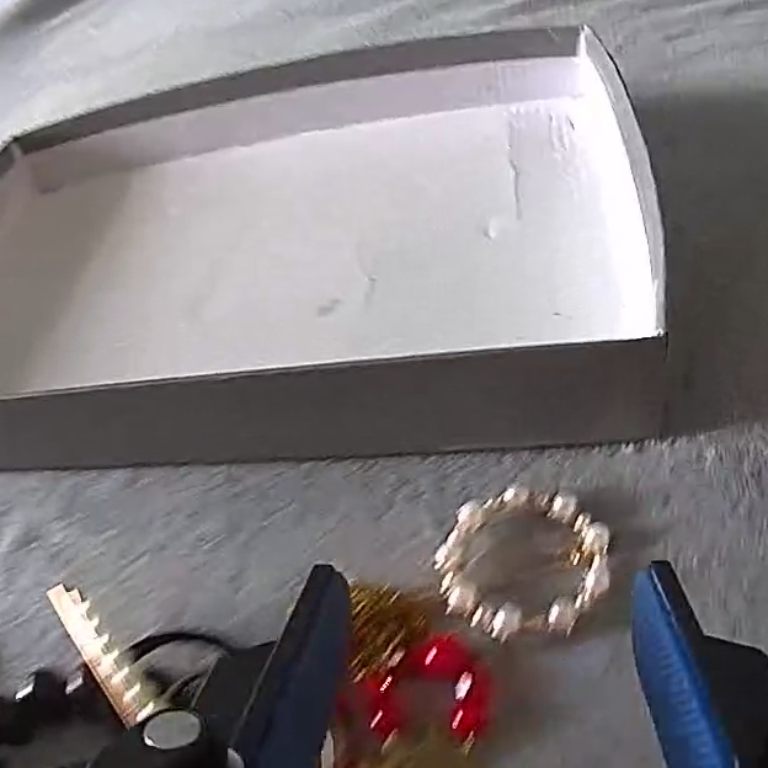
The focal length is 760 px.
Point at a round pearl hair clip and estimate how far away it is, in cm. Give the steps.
Position in the image: (496, 618)
Edge pixels: (435, 563), (607, 563)
Size in pixels = 607 − 435 = 172 px
Physical size ≈ 3.9 cm
Distance = focal length × physical size / size in pixels = 760 × 3.9 / 172 = 17.2 cm
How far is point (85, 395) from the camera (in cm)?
17.8
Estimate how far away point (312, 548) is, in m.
0.182
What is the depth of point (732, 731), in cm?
7.4
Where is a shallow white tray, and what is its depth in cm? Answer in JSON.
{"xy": [415, 246], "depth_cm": 25.4}
